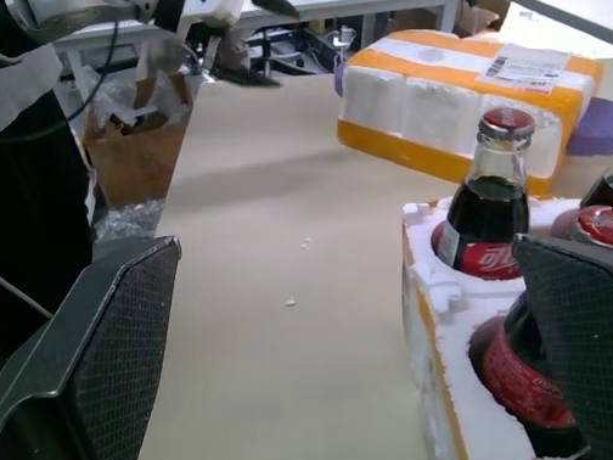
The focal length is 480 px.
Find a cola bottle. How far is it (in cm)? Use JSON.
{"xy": [489, 208], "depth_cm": 26.6}
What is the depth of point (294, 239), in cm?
46.5
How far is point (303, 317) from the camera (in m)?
0.386
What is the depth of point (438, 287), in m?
0.272
